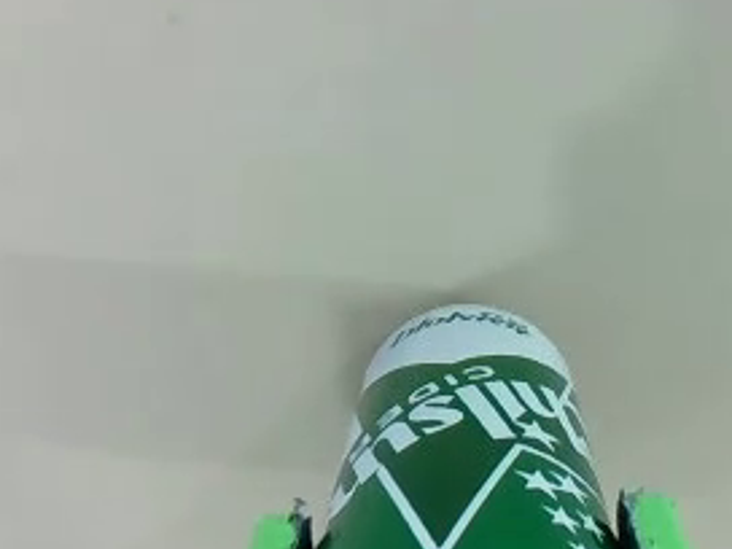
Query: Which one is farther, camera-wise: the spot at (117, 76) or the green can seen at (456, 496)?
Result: The spot at (117, 76).
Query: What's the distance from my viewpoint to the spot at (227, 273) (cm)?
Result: About 23.9 cm.
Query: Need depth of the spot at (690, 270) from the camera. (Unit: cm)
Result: About 22.8 cm.
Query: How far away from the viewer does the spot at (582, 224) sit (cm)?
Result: About 22.7 cm.
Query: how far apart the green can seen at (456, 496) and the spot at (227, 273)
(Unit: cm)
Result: About 12.7 cm.
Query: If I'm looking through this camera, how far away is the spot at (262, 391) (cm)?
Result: About 24.7 cm.
